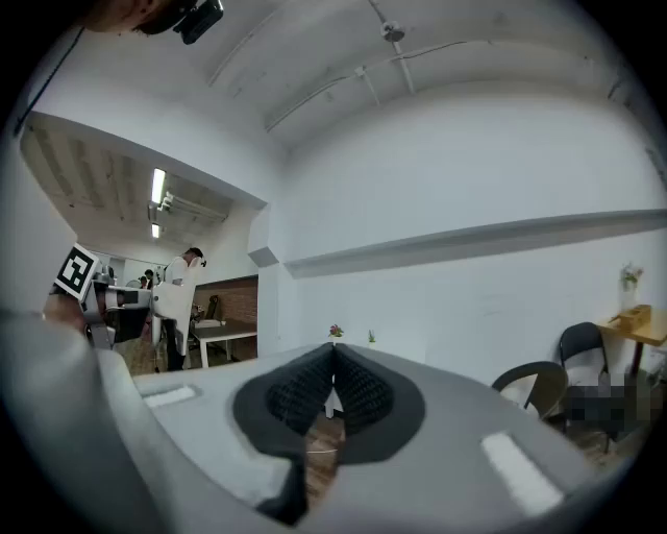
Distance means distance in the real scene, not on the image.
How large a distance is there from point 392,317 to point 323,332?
2.084 ft

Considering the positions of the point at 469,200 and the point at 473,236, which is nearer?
the point at 469,200

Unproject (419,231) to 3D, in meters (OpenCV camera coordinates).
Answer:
(0.540, -0.220, 0.931)

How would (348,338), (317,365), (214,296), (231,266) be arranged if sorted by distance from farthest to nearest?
(214,296)
(231,266)
(348,338)
(317,365)

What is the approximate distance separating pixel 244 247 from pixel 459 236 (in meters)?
2.606

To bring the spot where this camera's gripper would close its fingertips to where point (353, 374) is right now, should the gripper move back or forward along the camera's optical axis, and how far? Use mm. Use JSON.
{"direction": "back", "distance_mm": 23}

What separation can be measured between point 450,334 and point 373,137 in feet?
5.798

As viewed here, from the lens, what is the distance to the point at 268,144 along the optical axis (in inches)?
65.94

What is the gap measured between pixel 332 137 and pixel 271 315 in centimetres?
209.1

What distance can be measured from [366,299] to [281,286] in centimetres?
84.6

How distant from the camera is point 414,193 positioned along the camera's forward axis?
0.979m

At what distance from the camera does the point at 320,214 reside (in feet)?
4.595

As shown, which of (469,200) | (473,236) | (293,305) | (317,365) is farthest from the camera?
(293,305)

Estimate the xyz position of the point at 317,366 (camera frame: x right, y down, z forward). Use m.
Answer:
(-0.012, 0.066, 0.092)

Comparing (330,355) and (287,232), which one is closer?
(330,355)

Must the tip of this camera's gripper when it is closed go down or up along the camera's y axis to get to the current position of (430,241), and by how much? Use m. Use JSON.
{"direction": "up", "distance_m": 0.225}

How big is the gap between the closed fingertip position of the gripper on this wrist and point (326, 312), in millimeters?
1329

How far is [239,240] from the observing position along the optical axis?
2.377 metres

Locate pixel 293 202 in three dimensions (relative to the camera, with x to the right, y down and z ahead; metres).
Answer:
(-0.467, -0.692, 1.645)

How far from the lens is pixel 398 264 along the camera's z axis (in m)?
1.127

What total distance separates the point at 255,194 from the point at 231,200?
7.173ft

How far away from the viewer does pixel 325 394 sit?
0.094 metres

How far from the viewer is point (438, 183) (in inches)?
35.29

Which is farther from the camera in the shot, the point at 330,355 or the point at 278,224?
the point at 278,224

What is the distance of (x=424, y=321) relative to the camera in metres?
0.964

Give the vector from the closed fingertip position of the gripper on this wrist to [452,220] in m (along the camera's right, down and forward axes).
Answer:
(0.734, -0.330, 0.718)

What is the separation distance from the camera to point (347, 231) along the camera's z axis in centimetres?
121.6
